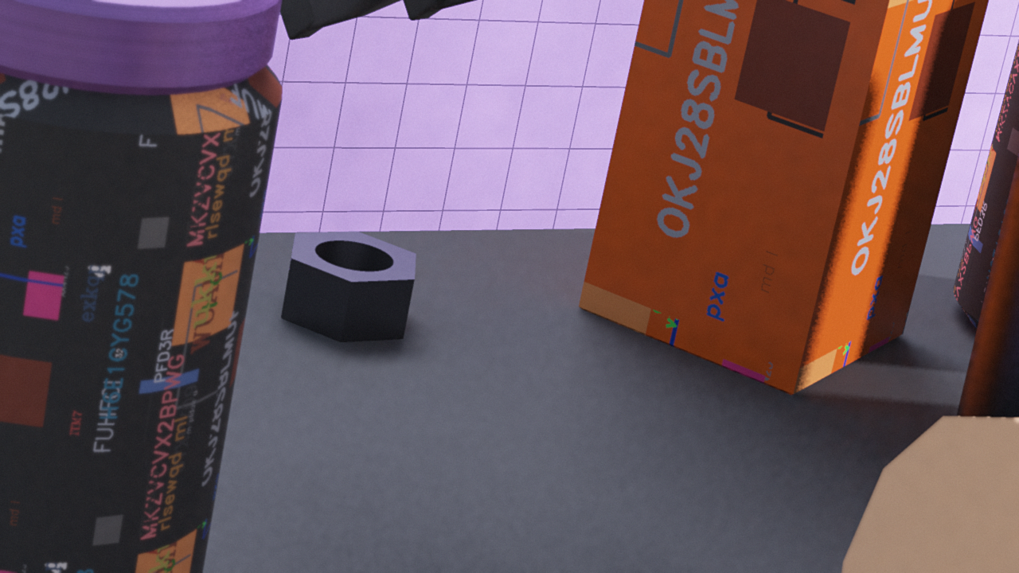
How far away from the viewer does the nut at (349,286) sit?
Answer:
72.3 cm.
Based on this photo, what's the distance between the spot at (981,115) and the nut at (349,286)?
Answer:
68.0 cm.
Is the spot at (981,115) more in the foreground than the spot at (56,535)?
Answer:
No.
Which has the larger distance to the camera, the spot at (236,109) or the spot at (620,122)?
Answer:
The spot at (620,122).
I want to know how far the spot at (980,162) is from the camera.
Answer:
135.6 cm.
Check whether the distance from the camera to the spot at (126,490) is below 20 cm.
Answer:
No.
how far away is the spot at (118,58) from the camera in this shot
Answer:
45.4 cm.
